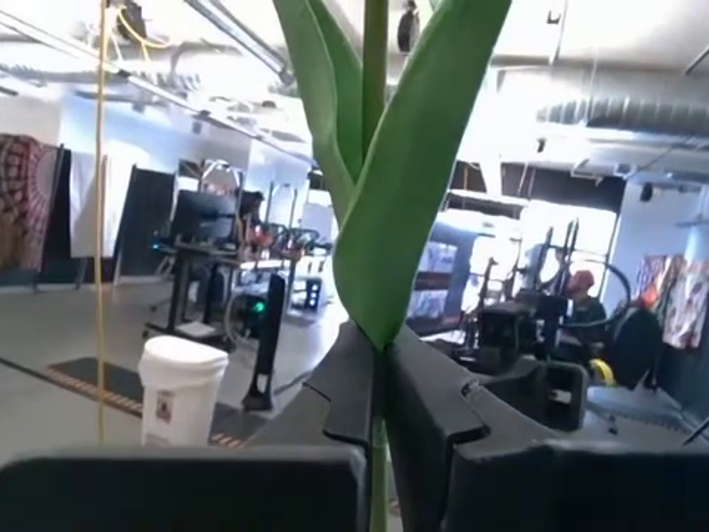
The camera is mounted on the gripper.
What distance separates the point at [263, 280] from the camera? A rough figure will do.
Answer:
About 5.2 meters from the camera.
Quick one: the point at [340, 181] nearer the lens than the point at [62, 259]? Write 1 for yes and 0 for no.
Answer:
1
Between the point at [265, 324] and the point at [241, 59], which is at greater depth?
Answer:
That's the point at [241, 59].
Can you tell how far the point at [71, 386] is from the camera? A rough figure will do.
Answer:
Around 3.2 meters.
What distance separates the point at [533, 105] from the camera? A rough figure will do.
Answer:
4.3 meters or so.
